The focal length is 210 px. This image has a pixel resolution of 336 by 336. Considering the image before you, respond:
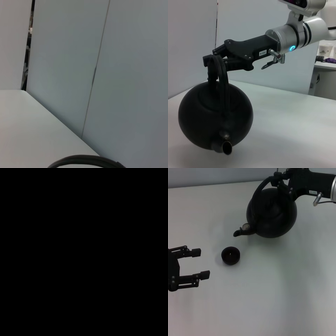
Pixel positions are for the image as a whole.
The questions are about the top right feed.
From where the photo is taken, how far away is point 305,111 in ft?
2.188

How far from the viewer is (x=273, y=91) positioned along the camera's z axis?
2.713 ft

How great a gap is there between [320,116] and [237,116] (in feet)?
1.252

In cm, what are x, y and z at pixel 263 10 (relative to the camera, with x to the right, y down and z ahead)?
(4.1, -27.5, 80.3)

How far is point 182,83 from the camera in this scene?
708 mm

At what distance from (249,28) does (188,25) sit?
0.249 m

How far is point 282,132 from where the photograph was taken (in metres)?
0.529

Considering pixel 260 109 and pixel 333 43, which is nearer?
pixel 260 109

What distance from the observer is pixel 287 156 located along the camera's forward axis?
1.442 ft

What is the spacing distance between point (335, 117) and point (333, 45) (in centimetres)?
189.0

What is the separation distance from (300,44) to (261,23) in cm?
39.9

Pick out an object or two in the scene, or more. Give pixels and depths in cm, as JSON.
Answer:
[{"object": "teapot", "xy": [216, 119], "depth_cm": 32.6}]

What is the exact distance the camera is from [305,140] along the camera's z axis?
0.504m

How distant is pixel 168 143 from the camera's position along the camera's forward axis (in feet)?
1.447

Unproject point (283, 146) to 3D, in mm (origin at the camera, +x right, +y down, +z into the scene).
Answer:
(70, 138, 472)

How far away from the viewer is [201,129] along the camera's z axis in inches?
12.75

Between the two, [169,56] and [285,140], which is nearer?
[285,140]

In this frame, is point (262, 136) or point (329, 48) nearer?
point (262, 136)
